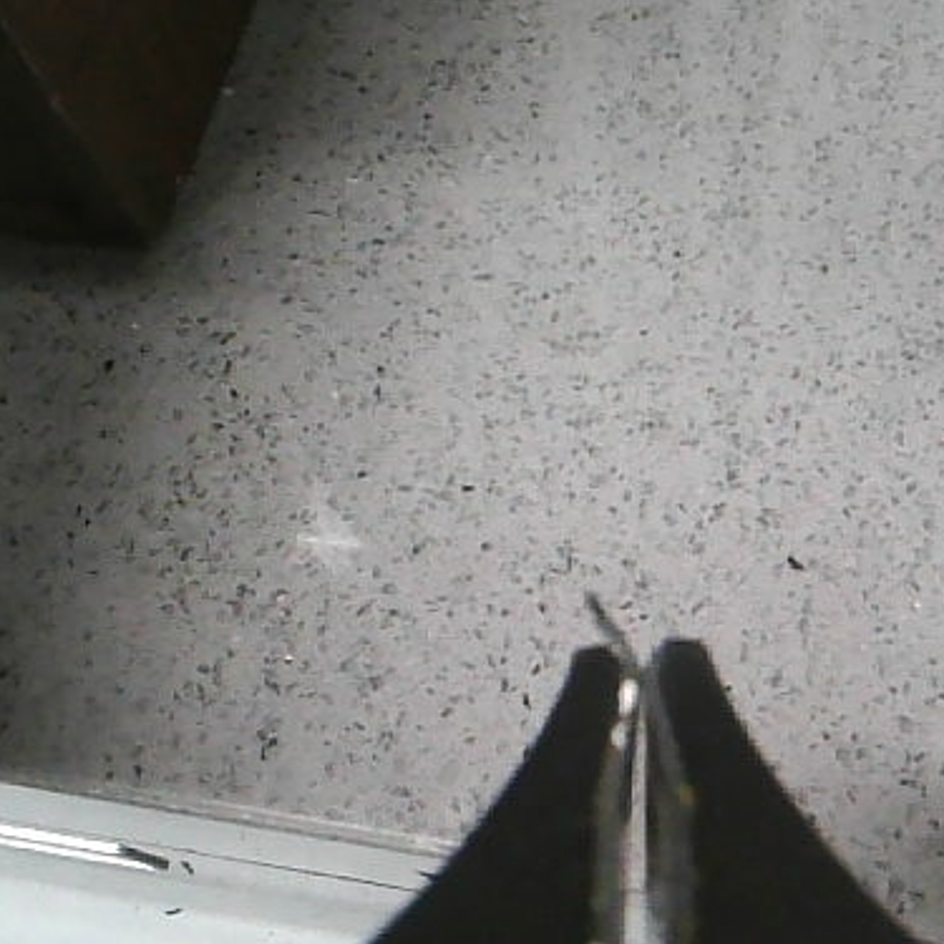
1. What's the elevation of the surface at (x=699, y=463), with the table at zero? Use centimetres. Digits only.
0.0
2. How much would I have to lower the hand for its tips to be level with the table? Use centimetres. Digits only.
13.0
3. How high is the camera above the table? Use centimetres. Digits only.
24.9
